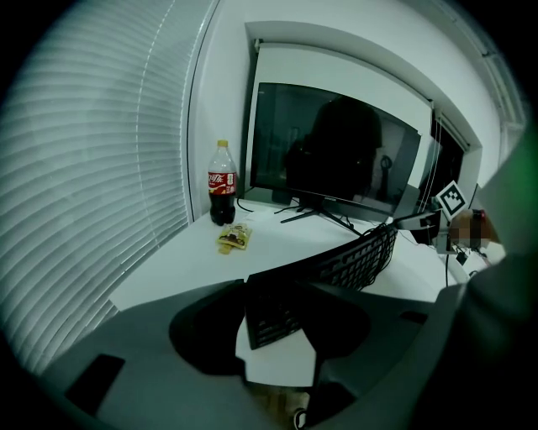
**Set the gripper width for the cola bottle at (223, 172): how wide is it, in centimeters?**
My estimate is 7.5 centimeters.

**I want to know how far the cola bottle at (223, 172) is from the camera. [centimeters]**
Close to 32.5 centimeters.

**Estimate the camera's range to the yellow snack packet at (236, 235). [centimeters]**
Depth: 33.5 centimeters.

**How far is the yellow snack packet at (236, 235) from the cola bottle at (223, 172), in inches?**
About 6.9 inches, straight-line.

